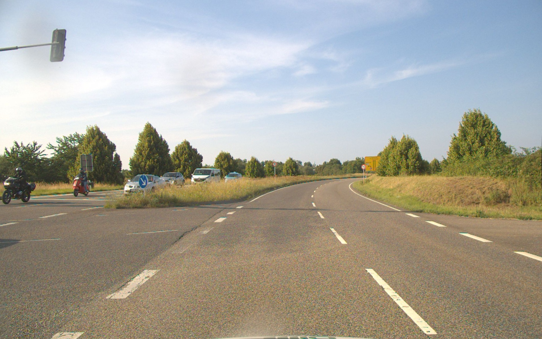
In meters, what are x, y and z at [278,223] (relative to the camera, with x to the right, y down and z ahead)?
(0.10, 1.73, 14.65)

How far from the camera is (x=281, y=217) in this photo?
1640cm

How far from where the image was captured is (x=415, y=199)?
83.9 feet

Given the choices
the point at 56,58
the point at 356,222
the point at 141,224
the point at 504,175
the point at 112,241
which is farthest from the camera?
the point at 504,175

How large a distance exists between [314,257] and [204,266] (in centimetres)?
214

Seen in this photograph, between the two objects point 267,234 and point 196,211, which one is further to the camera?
point 196,211

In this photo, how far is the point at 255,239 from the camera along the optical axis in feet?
35.9

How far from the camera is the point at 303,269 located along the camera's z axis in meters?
7.52

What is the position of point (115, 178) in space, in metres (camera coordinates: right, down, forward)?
(-20.68, 1.45, 58.80)

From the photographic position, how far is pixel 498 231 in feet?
42.3

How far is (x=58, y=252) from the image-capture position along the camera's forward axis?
8933mm

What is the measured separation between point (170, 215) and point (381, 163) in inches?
2182

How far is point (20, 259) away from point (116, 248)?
1.83 metres

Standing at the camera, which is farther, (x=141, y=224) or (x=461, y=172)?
(x=461, y=172)

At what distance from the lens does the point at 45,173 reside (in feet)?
214

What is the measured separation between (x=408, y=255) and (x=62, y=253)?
6.70 metres

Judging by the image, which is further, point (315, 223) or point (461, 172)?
point (461, 172)

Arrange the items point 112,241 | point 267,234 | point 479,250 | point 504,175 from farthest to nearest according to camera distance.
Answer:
point 504,175 → point 267,234 → point 112,241 → point 479,250

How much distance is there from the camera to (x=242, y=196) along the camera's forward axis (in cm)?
2799

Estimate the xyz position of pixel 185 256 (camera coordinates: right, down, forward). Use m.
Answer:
(-1.67, 1.59, 8.45)

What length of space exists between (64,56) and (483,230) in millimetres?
18004

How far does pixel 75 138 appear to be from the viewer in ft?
236

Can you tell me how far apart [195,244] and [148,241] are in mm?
1168
